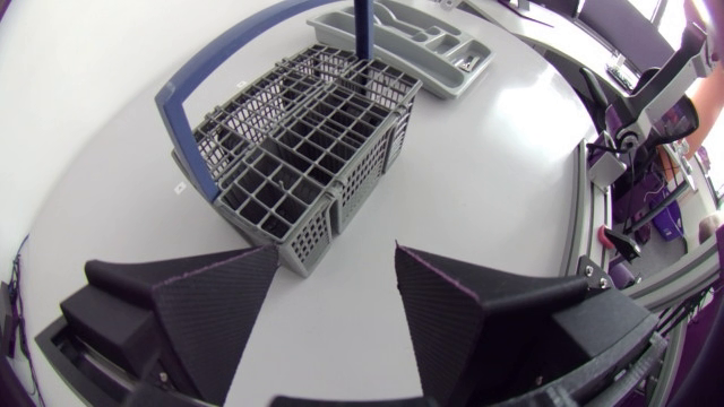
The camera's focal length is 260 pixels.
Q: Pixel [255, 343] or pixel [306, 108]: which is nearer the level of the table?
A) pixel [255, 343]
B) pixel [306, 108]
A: A
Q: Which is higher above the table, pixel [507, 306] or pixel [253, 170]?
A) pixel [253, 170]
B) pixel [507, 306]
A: B
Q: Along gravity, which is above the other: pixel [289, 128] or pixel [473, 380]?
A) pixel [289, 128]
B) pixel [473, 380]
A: B
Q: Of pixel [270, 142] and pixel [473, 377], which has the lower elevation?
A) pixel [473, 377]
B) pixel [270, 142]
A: B
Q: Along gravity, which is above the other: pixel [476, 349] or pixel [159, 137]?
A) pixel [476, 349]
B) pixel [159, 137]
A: A
